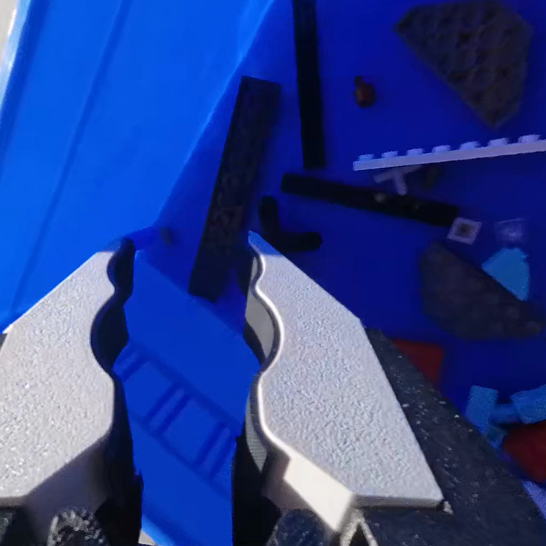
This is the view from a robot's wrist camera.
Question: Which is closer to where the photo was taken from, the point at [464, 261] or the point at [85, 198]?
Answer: When the point at [464, 261] and the point at [85, 198] are compared by distance to the camera, the closer is the point at [85, 198].

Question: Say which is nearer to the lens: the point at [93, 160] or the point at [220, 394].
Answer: Out of the point at [93, 160] and the point at [220, 394], closest to the camera is the point at [93, 160].

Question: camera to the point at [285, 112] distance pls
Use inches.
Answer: Measured from the camera, the point at [285, 112] is 7.0 in away.

